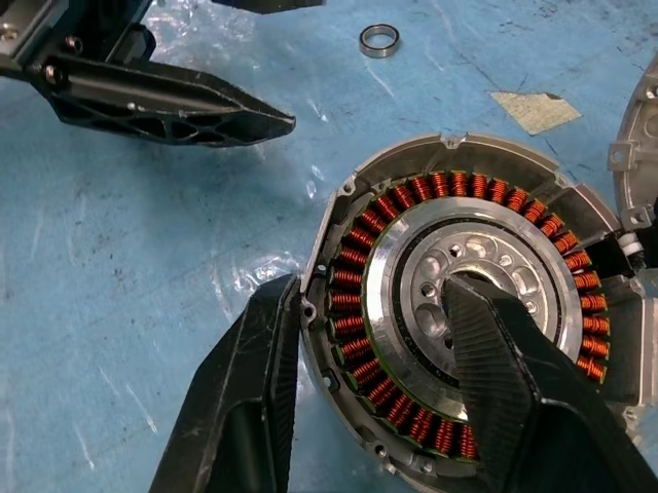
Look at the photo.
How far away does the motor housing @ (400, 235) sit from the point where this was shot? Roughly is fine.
Around 11 cm.
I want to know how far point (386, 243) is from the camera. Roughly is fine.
Around 11 cm.
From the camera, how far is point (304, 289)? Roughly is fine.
Around 10 cm.
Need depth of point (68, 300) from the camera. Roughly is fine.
Around 16 cm.
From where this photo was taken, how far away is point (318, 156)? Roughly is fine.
Around 18 cm.
